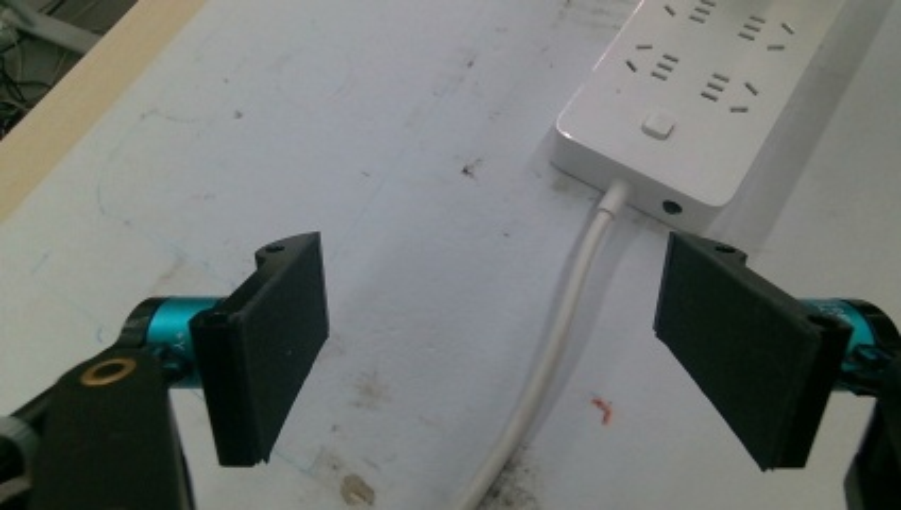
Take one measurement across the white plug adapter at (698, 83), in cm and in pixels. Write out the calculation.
Physical span ~ 8.6 cm
Edges: (616, 36), (772, 125)
Apparent span = sqrt((772 - 616)**2 + (125 - 36)**2) = 180 px
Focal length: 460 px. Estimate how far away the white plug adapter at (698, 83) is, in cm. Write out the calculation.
Distance = focal length * physical span / apparent span = 460 * 8.6 / 180 = 22.0 cm
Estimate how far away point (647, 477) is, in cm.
18.7
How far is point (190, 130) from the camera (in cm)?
29.3
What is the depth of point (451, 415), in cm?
20.6
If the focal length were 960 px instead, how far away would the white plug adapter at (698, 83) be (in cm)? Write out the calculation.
Distance = focal length * physical span / apparent span = 960 * 8.6 / 180 = 45.9 cm
